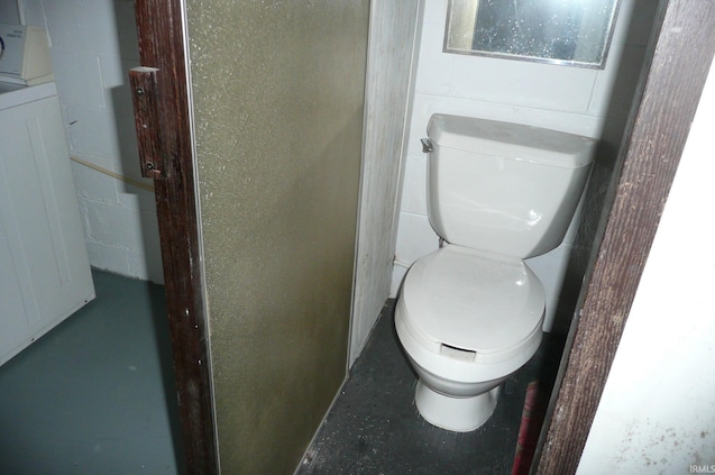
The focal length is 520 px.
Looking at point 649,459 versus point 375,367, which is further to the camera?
point 375,367

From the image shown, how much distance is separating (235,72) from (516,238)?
1134mm

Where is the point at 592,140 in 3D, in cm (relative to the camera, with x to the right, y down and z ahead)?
(72, -30, 158)

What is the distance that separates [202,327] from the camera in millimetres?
791

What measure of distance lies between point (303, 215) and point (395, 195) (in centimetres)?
84

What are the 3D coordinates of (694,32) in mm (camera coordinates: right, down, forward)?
(299, -182, 458)

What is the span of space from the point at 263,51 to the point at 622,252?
1.88 ft

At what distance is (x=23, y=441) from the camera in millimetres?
1458

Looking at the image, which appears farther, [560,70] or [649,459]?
[560,70]

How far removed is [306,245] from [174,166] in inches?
19.5

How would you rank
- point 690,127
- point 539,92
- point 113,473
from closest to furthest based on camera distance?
1. point 690,127
2. point 113,473
3. point 539,92

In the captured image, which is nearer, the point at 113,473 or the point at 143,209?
the point at 113,473

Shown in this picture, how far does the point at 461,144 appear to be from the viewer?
1.56m

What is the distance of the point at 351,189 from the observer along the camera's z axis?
137 centimetres

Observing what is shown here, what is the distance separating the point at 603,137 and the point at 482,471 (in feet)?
3.56

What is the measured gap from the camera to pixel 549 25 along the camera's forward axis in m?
1.56

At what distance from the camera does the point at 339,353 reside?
159 centimetres

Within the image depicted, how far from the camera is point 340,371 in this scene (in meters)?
1.65

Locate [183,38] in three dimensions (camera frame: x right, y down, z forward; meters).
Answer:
(-0.21, -0.23, 0.61)

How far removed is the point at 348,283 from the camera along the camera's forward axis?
60.3 inches

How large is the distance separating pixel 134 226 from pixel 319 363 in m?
1.14

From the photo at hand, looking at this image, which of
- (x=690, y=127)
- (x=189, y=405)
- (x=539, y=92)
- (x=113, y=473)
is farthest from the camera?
(x=539, y=92)

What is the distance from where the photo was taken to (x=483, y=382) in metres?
1.36
